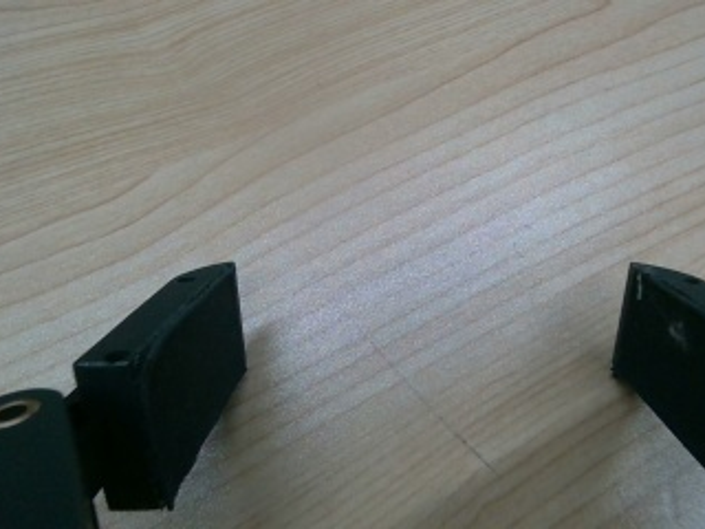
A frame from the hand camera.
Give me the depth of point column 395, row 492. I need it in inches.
3.6 inches
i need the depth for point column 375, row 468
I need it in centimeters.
9.5 centimeters
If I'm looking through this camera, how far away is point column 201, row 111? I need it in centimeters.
13.8 centimeters
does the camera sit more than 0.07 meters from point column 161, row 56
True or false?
True
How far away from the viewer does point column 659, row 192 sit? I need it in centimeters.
11.7 centimeters
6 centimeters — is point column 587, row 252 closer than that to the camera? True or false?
False
